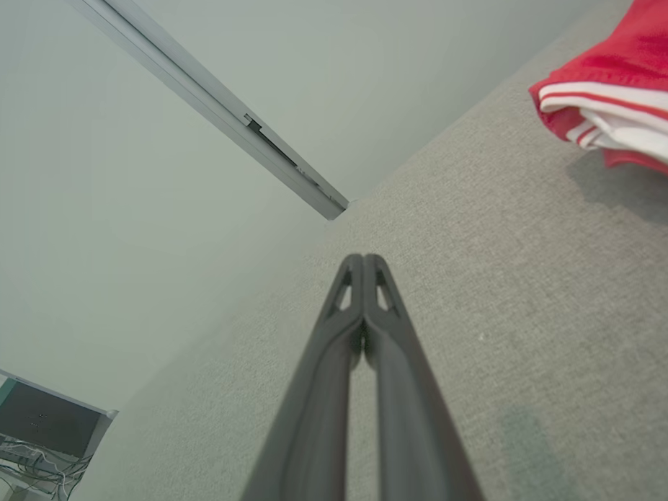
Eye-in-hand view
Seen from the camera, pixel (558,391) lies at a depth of 14 centimetres.
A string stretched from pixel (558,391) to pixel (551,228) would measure 9 centimetres.
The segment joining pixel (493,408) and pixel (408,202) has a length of 20 centimetres.
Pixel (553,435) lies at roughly 13 centimetres from the camera.
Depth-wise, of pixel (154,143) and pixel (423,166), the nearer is pixel (423,166).
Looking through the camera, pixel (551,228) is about 19 centimetres away.
